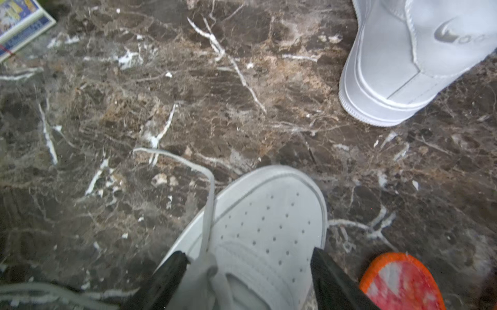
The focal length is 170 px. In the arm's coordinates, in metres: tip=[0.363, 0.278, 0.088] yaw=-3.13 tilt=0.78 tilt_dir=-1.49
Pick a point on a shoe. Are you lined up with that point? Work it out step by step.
Shoe: at (422, 41)
Going straight down, the gripper lands at: (252, 243)
Error right in the picture ≈ 0.108 m
Error up in the picture ≈ 0.118 m
Picture right, in the arm's axes = (cos(yaw), sin(yaw)) = (cos(-3.13), sin(-3.13)) = (-1.000, -0.012)
Picture up, in the arm's axes = (-sin(yaw), cos(yaw)) = (0.012, -1.000)
Move = error right · picture right + error up · picture up = 0.108 · (-1.000, -0.012) + 0.118 · (0.012, -1.000) = (-0.107, -0.119) m
Target = tip + move = (0.363, 0.278) + (-0.107, -0.119) = (0.256, 0.159) m
Length of the move = √((-0.107)² + (-0.119)²) = 0.160 m
Lined up (within 0.02 m)? 0.160 ≥ 0.02, so no
